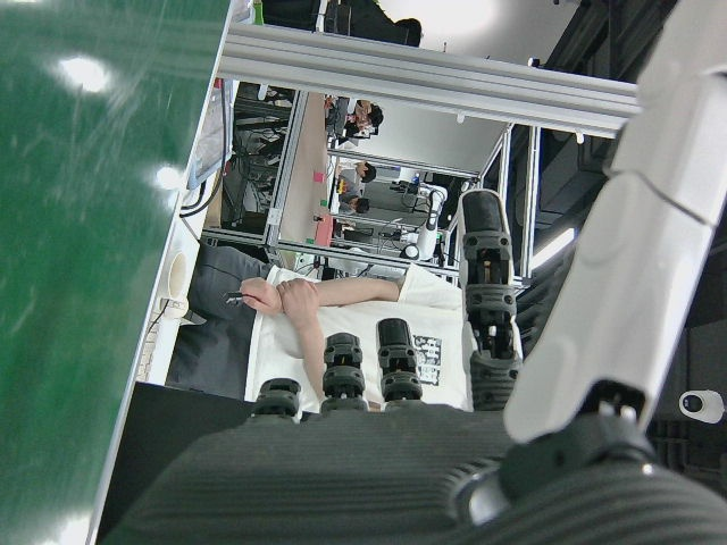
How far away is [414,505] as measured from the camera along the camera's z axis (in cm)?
8.2

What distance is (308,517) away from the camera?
0.267ft

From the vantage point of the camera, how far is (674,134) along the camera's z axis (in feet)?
0.28

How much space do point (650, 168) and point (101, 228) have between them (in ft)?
0.76

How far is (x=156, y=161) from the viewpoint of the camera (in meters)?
0.29

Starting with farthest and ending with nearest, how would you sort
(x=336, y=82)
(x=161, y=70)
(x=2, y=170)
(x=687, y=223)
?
(x=336, y=82)
(x=161, y=70)
(x=2, y=170)
(x=687, y=223)

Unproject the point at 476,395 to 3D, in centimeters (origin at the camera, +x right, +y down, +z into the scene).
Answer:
(3.9, 4.1, 18.2)

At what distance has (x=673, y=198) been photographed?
3.21 inches

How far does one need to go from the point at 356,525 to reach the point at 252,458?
2.3 centimetres

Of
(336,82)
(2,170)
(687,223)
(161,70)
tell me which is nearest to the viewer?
(687,223)

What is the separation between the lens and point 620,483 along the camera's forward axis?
7.0cm

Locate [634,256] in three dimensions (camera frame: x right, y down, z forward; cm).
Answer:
(4.2, -0.3, 8.2)

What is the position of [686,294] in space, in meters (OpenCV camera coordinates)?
(0.050, 0.003, 0.082)

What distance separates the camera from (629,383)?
80 mm

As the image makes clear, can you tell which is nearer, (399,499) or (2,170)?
(399,499)

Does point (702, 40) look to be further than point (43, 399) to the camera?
No

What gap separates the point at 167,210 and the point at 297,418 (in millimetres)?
175

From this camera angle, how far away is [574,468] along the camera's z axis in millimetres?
75

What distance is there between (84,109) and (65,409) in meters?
0.13

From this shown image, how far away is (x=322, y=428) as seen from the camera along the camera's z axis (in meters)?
0.10

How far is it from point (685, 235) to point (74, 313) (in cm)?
23.6

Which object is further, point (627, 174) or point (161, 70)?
point (161, 70)

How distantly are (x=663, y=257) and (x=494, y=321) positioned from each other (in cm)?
11.1
